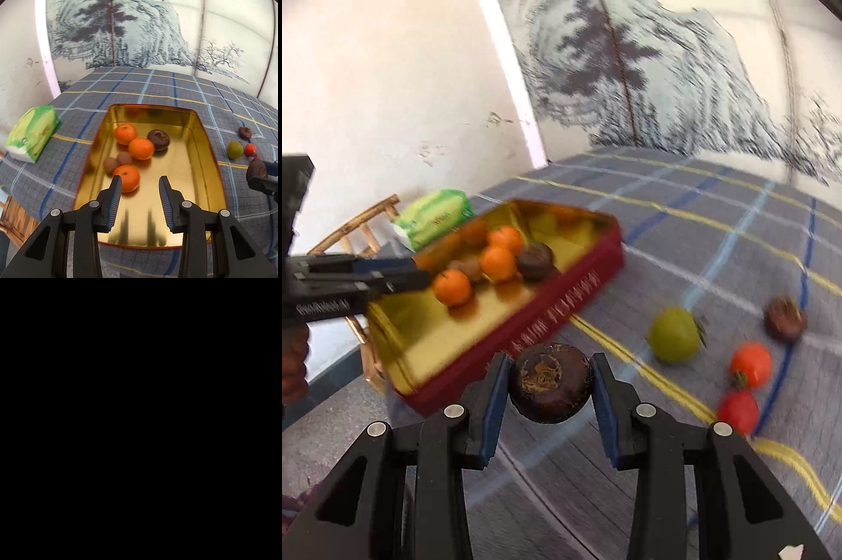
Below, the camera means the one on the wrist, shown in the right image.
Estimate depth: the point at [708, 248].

26.5 centimetres

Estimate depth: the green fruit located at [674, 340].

15.7 centimetres

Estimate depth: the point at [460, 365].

15.1 centimetres

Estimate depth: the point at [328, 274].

12.8 centimetres

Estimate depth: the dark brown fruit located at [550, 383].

10.1 centimetres

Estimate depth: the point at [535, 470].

12.9 centimetres

